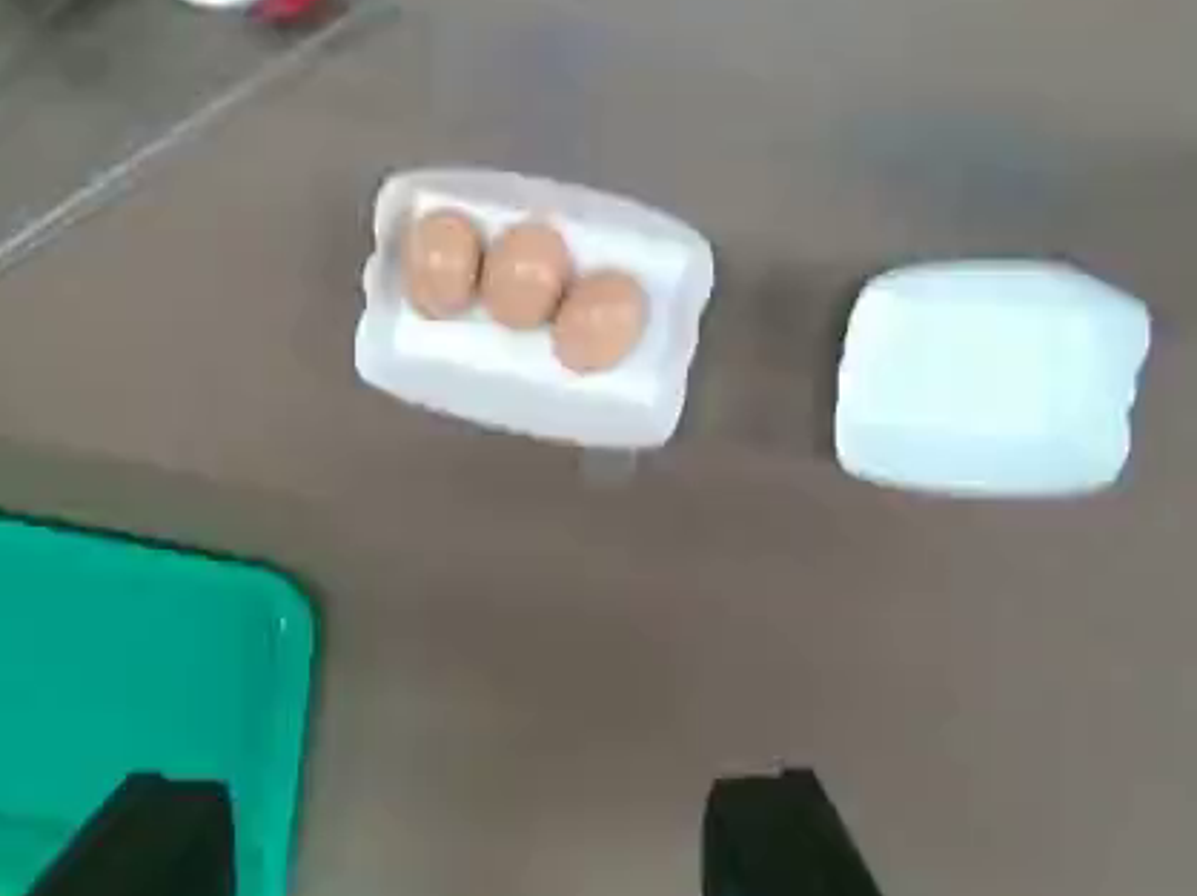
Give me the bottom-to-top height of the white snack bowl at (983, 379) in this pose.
I'd say 0.040 m.
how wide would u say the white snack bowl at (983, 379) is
I'd estimate 0.145 m.
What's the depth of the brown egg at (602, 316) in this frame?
Somewhere near 0.555 m.
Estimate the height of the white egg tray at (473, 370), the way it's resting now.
I'd say 0.026 m.
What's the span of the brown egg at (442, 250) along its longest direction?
I'd put the brown egg at (442, 250) at 0.055 m.
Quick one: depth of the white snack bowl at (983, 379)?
Approximately 0.559 m.
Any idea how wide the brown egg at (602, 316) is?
It's about 0.042 m across.
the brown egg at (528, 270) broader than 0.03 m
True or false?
true
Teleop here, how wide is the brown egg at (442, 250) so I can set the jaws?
It's about 0.039 m across.
